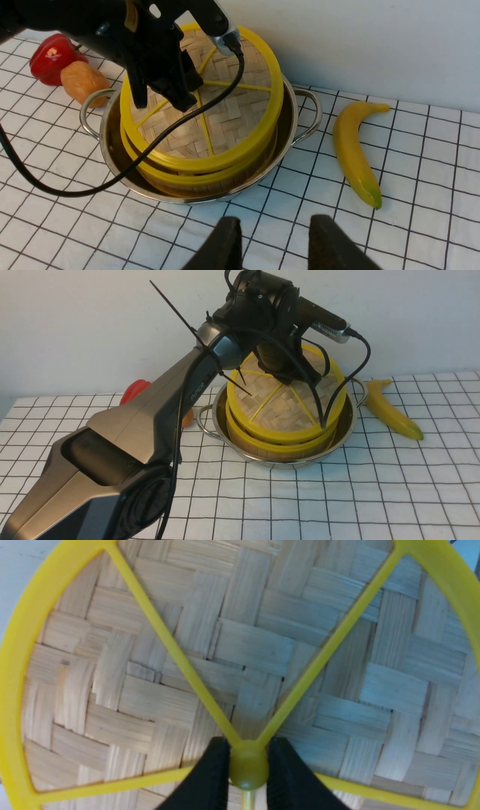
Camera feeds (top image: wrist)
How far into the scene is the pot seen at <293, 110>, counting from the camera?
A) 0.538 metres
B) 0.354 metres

A

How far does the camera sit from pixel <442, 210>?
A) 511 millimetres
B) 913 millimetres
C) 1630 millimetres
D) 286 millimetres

A

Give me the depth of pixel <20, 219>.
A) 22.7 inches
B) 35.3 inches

A

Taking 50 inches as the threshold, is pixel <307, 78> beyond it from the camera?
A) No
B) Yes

A

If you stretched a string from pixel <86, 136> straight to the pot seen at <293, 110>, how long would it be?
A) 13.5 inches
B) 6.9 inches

A

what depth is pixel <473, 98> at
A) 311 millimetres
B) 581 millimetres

B

